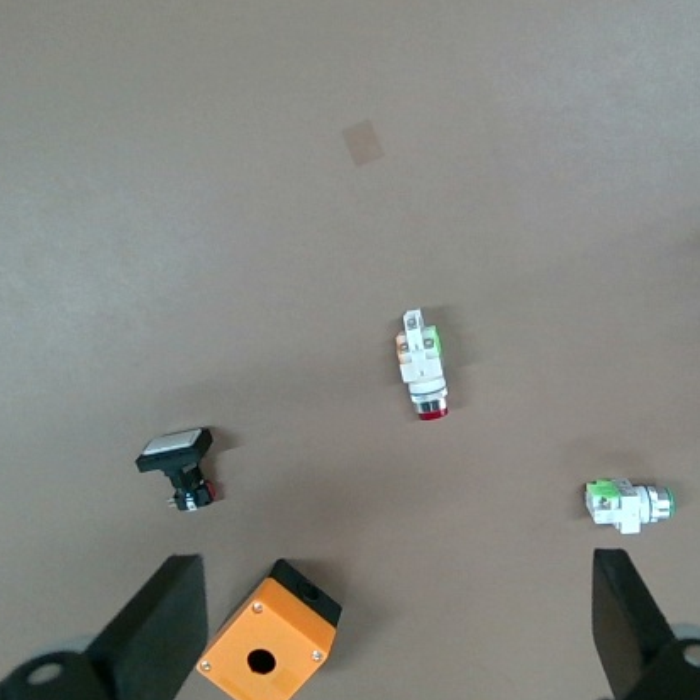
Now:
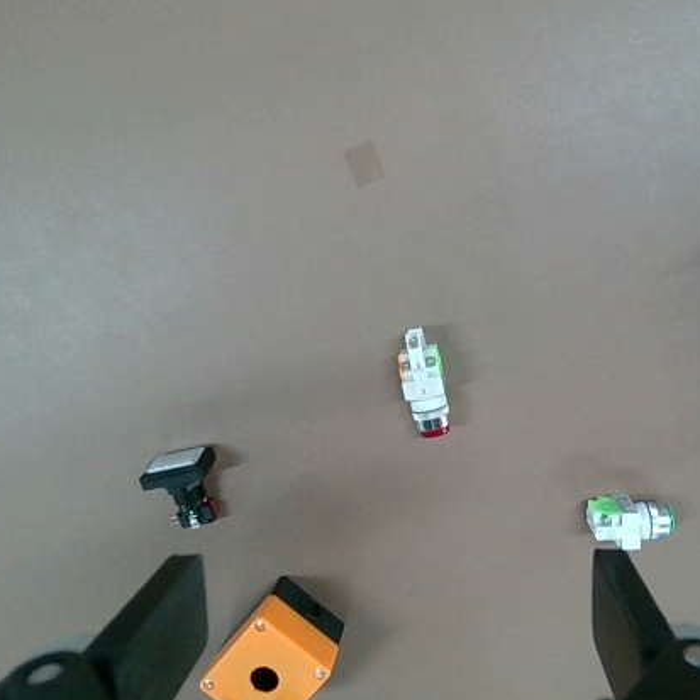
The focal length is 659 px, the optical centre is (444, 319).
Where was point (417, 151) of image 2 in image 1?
[416, 130]
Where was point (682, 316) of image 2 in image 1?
[683, 298]
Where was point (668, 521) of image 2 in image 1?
[667, 504]
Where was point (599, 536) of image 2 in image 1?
[598, 519]
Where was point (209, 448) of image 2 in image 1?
[206, 430]
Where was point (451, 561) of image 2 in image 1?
[449, 545]
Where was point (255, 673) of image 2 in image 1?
[251, 655]
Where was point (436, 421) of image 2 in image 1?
[434, 403]
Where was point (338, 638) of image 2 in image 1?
[335, 621]
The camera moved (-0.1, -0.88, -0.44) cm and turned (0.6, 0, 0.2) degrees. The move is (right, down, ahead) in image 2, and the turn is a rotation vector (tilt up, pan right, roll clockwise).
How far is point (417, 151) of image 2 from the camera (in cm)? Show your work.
Match in image 1: (416, 130)
Lens distortion: small
Without the rotation = (416, 130) rotated by (-0.6, 0, -0.2) degrees = (415, 138)
Shift in y = 138 - 151 = -13 px
Pixels from centre = 138 - 319 = -181 px
Depth = (focal length * move down - pixels from centre * move ahead) / shift = (659 * (-0.88) - (-181) * (-0.44)) / (-13) = (-579.92 - 79.64) / (-13) = -659.56 / (-13) = 50.7 cm
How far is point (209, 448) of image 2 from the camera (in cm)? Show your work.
Match in image 1: (206, 430)
Lens distortion: small
Without the rotation = (206, 430) rotated by (-0.6, 0, -0.2) degrees = (206, 438)
Shift in y = 438 - 448 = -10 px
Pixels from centre = 438 - 319 = 119 px
Depth = (focal length * move down - pixels from centre * move ahead) / shift = (659 * (-0.88) - 119 * (-0.44)) / (-10) = (-579.92 - (-52.36)) / (-10) = -527.56 / (-10) = 52.8 cm
